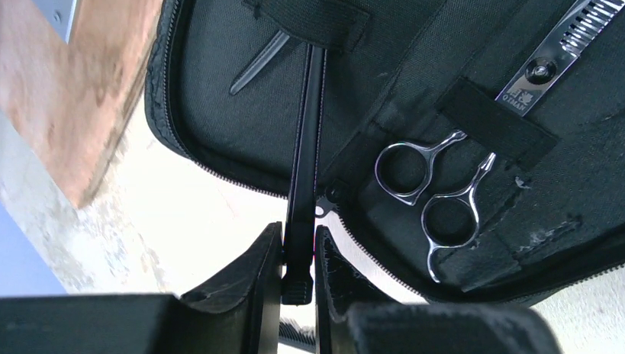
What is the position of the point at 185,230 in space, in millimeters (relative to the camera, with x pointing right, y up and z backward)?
(-104, -44, -270)

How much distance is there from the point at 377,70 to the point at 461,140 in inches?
1.73

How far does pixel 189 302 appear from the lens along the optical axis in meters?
0.064

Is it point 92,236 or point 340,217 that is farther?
point 92,236

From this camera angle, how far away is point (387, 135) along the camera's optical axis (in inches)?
5.63

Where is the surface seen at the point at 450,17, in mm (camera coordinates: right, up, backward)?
(50, 57, -116)

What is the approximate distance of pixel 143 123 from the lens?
0.247 metres

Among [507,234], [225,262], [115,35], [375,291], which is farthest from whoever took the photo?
[225,262]

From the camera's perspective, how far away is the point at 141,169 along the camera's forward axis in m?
0.272

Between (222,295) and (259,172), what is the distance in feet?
0.336

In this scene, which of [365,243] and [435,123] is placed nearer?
[435,123]

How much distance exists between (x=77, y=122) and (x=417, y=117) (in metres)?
0.275

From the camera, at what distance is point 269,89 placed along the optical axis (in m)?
0.150

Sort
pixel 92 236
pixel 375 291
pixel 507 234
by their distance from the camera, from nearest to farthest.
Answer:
1. pixel 375 291
2. pixel 507 234
3. pixel 92 236

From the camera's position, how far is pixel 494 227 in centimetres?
13.4

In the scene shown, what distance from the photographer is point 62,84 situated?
0.262m

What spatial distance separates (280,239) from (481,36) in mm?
103

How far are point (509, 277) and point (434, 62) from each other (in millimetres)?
94

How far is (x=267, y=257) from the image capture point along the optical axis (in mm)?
100

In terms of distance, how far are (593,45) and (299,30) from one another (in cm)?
9.6

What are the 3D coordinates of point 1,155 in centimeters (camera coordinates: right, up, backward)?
(-40.6, 2.8, -43.1)

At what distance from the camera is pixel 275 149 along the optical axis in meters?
0.162

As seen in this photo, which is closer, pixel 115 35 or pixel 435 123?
pixel 435 123
